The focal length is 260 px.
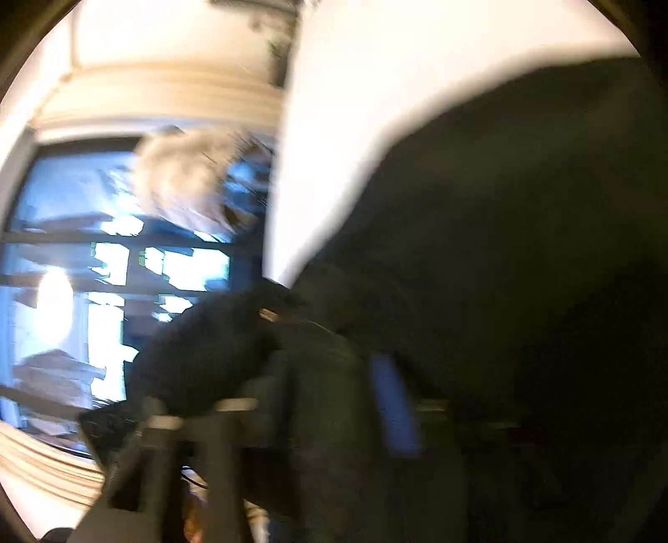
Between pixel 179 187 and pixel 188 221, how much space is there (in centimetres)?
18.1

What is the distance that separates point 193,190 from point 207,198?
70mm

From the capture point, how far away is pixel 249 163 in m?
1.106

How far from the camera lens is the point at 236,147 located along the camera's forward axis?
96.7 cm

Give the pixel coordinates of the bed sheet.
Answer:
(397, 84)

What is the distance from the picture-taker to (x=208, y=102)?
122.8cm

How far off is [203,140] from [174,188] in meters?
0.247

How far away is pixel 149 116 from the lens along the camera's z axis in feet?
3.379

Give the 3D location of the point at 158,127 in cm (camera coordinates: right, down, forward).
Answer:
(-109.9, -99.0, 112.7)

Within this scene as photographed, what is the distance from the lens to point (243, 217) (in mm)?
1292

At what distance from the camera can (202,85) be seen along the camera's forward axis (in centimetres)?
123.1

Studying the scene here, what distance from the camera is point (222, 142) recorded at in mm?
938

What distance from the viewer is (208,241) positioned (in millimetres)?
1300

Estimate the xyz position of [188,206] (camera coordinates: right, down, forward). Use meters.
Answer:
(-0.632, -0.341, 0.966)
